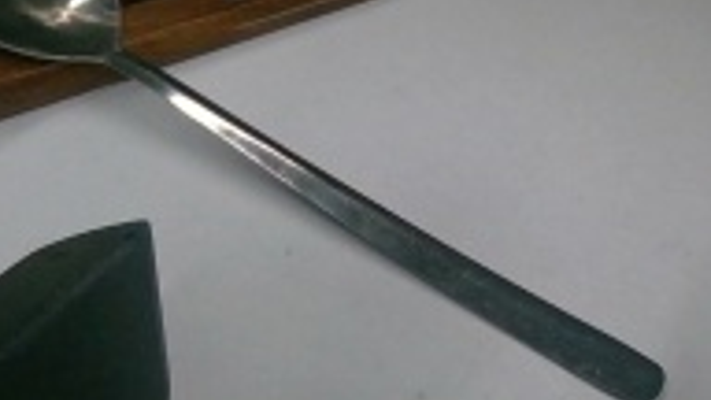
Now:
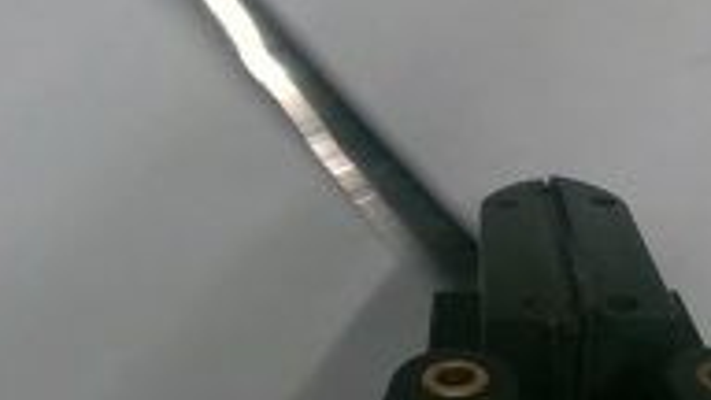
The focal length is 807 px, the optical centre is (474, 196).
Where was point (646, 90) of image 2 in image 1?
[631, 269]
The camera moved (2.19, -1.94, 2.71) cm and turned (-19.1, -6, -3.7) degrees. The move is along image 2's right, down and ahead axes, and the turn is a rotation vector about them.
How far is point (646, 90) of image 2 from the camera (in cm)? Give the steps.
Same point in image 1: (631, 269)
Lens distortion: small
With the camera's turn undone = (631, 269) rotated by (19.1, 6, 3.7) degrees = (730, 8)
Shift in x = 730 - 646 = 84 px
Pixels from centre = 730 - 474 = 256 px
Depth = (focal length · move right - pixels from centre · move ahead) / shift = (807 · 2.19 - 256 · 2.71) / 84 = (1767.33 - 693.76) / 84 = 1073.57 / 84 = 12.8 cm
